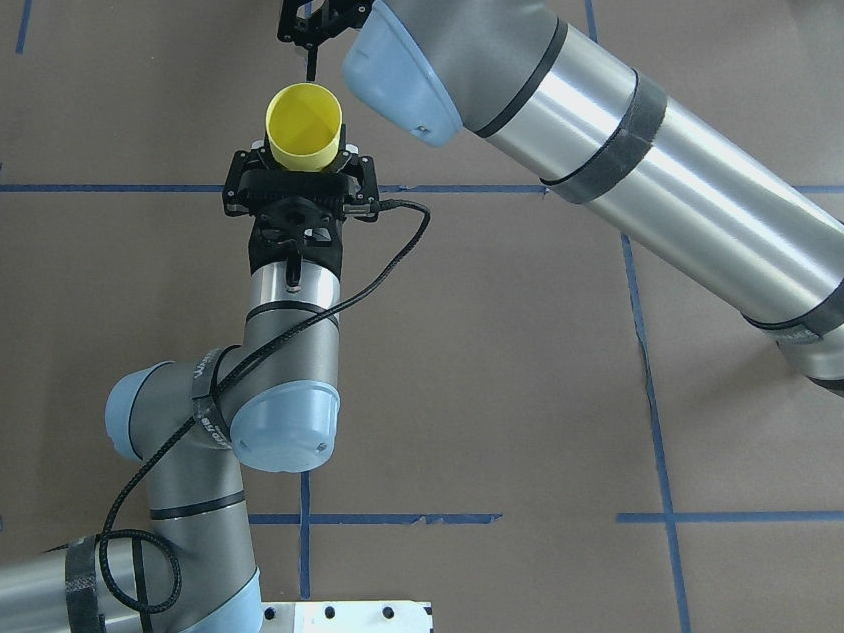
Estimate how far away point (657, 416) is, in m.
0.797
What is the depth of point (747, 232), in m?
0.385
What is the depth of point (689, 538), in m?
0.755
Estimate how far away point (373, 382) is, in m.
0.811
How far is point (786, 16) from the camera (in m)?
0.995
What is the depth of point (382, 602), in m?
0.720
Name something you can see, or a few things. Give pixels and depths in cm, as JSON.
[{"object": "left black braided cable", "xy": [118, 489], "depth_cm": 76.4}]
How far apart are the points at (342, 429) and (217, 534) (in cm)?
28.2
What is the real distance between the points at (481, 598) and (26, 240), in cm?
66.9
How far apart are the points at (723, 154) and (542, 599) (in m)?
0.536
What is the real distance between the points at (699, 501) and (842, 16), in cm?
73.7
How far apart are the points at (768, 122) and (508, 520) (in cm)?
64.0
